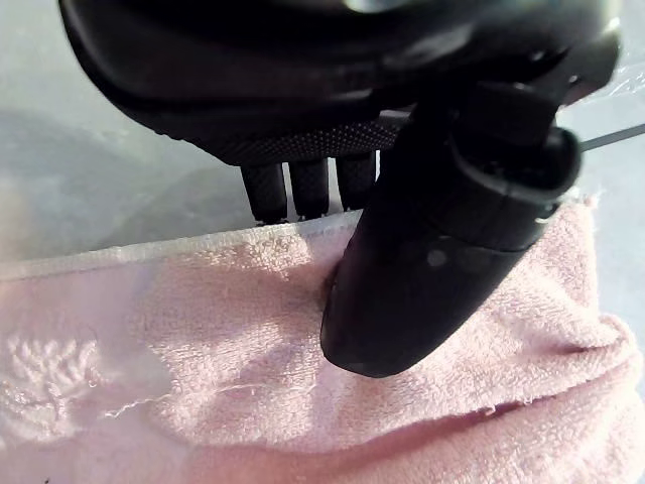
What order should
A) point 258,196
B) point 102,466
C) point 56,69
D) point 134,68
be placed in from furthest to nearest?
point 56,69 > point 102,466 > point 258,196 > point 134,68

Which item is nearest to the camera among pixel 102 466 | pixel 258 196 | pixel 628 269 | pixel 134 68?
pixel 134 68

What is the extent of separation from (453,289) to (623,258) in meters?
0.240

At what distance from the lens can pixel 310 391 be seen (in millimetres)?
114

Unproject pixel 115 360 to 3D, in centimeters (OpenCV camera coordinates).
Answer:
(-8.9, 4.3, 12.2)

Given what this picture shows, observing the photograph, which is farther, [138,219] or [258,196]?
[138,219]

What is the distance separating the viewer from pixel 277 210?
112 millimetres

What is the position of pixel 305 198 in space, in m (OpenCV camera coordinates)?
(-0.012, -0.020, 0.112)

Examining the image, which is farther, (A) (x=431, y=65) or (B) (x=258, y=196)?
(B) (x=258, y=196)

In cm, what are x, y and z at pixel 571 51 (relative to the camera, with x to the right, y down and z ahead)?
(3.2, -2.8, 4.2)

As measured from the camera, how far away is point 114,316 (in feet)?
0.393

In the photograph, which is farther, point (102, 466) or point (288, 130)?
point (102, 466)

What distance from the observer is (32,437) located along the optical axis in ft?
0.422

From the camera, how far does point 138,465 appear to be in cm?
13.1

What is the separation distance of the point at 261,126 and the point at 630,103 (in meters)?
0.266

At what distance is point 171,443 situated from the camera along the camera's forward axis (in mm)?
128

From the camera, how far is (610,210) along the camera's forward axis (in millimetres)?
212

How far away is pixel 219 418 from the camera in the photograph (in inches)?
4.70

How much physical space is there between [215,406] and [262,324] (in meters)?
0.041

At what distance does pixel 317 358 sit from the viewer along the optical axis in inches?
4.42

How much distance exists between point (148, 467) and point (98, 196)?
0.503ft

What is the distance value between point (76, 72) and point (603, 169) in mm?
337

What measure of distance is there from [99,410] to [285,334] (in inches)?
3.71
